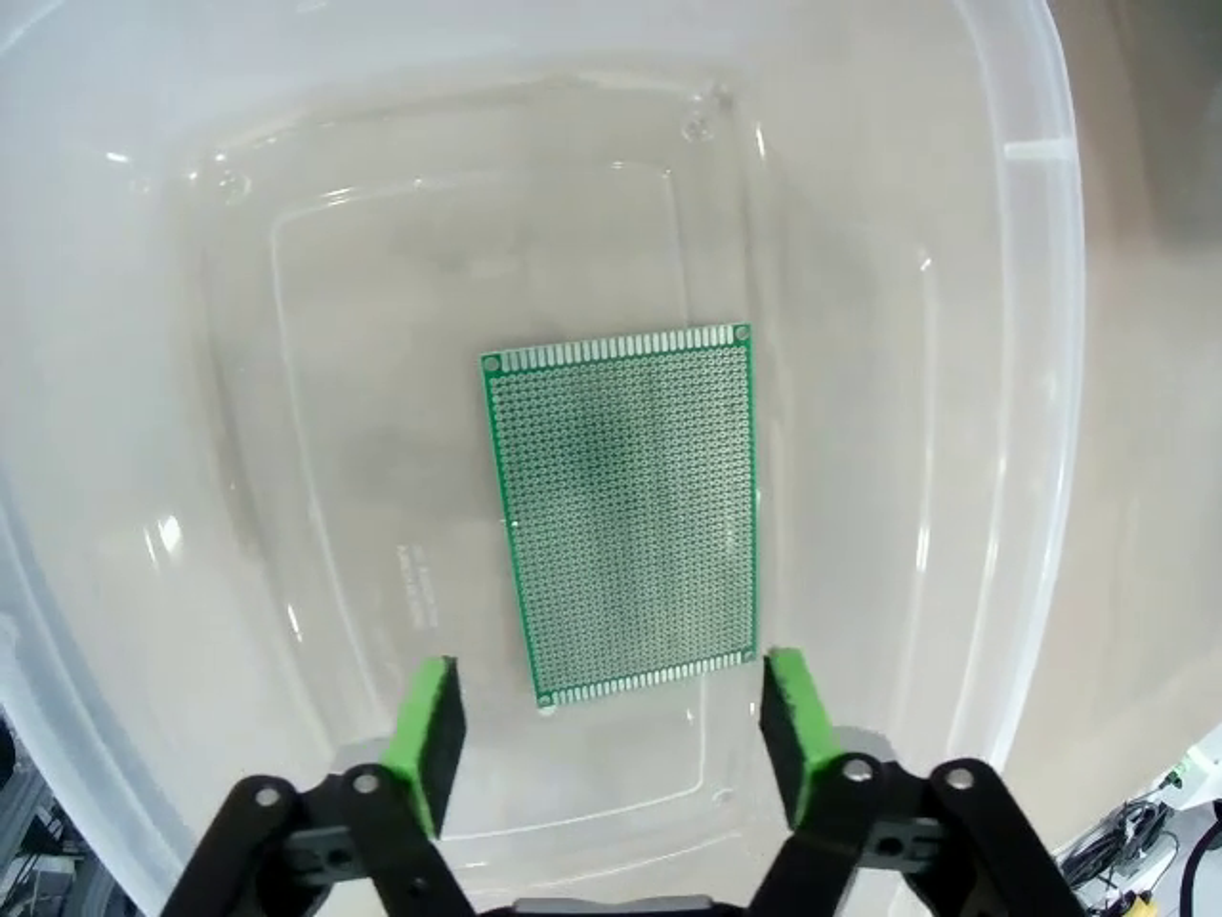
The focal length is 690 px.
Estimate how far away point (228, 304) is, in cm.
16.2
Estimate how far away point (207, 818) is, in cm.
21.4
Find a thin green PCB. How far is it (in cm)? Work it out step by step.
Position in the image: (621, 434)
Opposite edges: (507, 530), (755, 497)
Span in the image = √((755 − 507)² + (530 − 497)²) = 250 px
Real span ≈ 7.8 cm
Depth = focal length × real span / span in the image = 690 × 7.8 / 250 = 21.5 cm
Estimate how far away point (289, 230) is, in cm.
16.0
